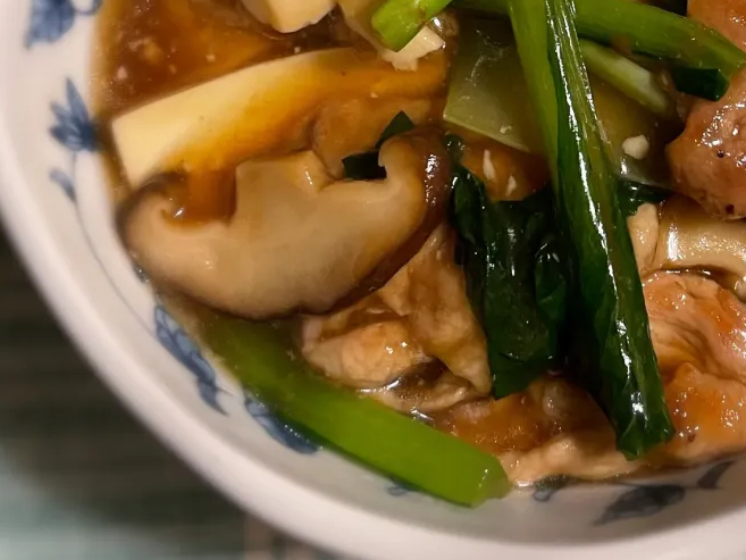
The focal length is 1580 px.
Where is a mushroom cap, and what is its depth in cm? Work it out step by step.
Position in the image: (295, 232)
Endpoints: (141, 266), (445, 193)
Apparent size = √((445 - 141)² + (266 - 193)²) = 313 px
Actual size ≈ 4.3 cm
Depth = focal length · actual size / apparent size = 1580 · 4.3 / 313 = 21.7 cm
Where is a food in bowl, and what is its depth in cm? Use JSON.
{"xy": [536, 83], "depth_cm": 21.6}
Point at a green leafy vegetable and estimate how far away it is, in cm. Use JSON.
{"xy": [591, 225], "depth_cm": 20.9}
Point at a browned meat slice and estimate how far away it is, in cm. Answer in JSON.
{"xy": [695, 379], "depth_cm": 21.4}
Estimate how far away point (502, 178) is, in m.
0.223
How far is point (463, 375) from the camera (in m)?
0.217
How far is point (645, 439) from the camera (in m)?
0.206
